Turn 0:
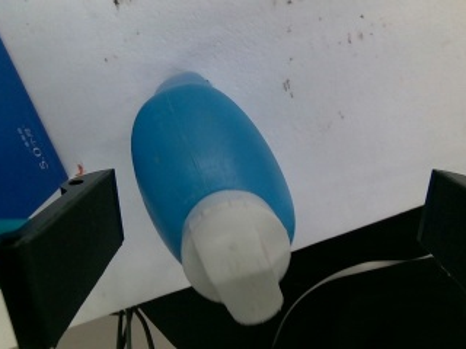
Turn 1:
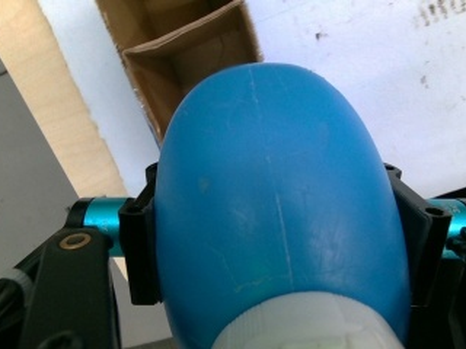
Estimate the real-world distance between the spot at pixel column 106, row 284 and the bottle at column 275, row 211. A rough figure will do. Somewhere around 4 centimeters.
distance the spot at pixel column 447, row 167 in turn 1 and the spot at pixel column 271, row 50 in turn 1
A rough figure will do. It's about 29 centimeters.
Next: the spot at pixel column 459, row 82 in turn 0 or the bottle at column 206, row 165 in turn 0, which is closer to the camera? The bottle at column 206, row 165 in turn 0 is nearer.
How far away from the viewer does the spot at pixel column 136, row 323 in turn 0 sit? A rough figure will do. It's roughly 33 centimeters from the lens.
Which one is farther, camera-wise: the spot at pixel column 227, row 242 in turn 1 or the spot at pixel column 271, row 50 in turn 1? The spot at pixel column 271, row 50 in turn 1 is further away.
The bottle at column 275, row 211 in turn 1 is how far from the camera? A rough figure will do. The camera is 7 centimeters from the bottle at column 275, row 211 in turn 1.
